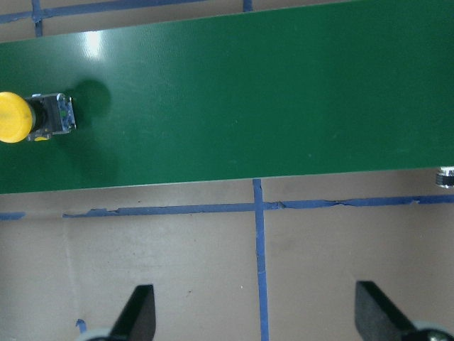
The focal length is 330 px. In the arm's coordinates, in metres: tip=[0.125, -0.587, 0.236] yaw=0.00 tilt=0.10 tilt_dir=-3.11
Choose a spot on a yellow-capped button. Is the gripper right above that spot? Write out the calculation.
Yellow-capped button: pixel (16, 116)
Going straight down, the gripper lands at: (258, 196)
Gap right in the picture ≈ -0.190 m
Gap up in the picture ≈ 0.094 m
Picture right, in the arm's axes = (cos(yaw), sin(yaw)) = (cos(0.00), sin(0.00)) = (1.000, 0.000)
Picture up, in the arm's axes = (-sin(yaw), cos(yaw)) = (0.000, 1.000)
Move = gap right * picture right + gap up * picture up = -0.190 * (1.000, 0.000) + 0.094 * (0.000, 1.000) = (-0.190, 0.094) m
Target = tip + move = (0.125, -0.587) + (-0.190, 0.094) = (-0.065, -0.493) m
Length of the move = sqrt((-0.190)^2 + 0.094^2) = 0.212 m
Lined up (within 0.02 m)? 0.212 >= 0.02, so no
